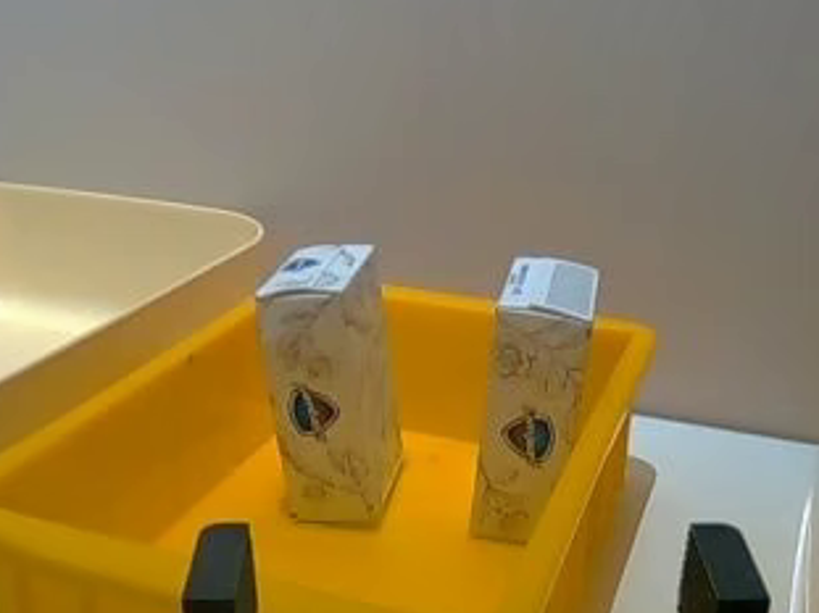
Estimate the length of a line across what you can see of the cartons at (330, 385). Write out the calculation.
Actual span ≈ 11.2 cm
Opposite edges: (312, 245), (349, 524)
Span in the image = √((349 - 312)² + (524 - 245)²) = 281 px
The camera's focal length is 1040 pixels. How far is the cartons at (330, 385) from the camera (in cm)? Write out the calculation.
Depth = focal length × actual span / span in the image = 1040 × 11.2 / 281 = 41.5 cm
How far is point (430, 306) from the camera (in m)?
0.474
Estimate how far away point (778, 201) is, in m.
0.477
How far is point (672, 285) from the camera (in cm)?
50.9
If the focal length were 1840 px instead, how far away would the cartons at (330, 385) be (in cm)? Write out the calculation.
Depth = focal length × actual span / span in the image = 1840 × 11.2 / 281 = 73.3 cm
